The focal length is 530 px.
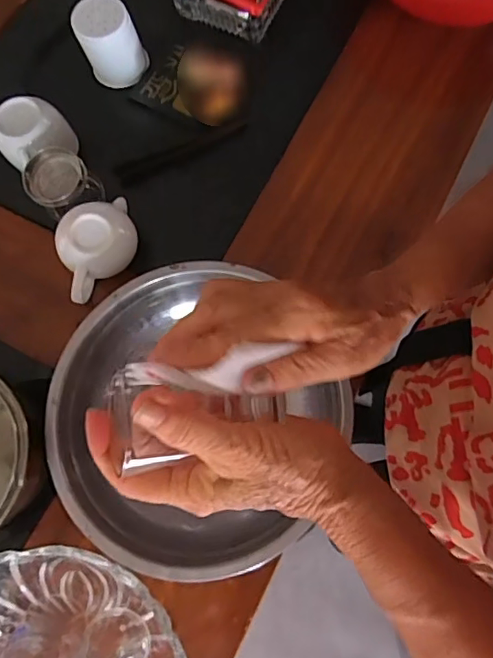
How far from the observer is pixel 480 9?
0.537m

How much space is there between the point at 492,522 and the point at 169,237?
415 mm

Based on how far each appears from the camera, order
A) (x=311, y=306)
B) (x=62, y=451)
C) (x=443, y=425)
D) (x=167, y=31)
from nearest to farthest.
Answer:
(x=311, y=306)
(x=443, y=425)
(x=62, y=451)
(x=167, y=31)

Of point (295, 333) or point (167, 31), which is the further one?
point (167, 31)

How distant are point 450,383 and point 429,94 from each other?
0.396 metres

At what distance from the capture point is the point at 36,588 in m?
0.487

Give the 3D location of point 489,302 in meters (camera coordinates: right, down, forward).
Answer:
(0.154, -0.018, 0.320)

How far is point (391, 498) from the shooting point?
299 mm

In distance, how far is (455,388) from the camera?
0.373 meters

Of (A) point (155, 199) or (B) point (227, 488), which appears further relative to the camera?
(A) point (155, 199)

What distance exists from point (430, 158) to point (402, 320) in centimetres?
35.5

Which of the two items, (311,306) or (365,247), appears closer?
(311,306)

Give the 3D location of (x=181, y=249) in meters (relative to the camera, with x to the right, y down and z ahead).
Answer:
(-0.069, -0.091, 0.582)

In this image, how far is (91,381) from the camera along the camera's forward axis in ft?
1.670

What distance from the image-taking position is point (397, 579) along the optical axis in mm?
269

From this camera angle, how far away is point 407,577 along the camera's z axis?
0.883ft

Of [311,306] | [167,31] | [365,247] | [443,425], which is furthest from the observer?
[167,31]

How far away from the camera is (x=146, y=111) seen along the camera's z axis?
0.610 metres

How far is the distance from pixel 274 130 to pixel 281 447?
0.450 metres

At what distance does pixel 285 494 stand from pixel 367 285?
12.4cm

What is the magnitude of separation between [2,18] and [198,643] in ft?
2.388

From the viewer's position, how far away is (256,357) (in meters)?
0.270

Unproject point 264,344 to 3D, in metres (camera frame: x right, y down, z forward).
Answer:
(0.010, 0.007, 0.272)
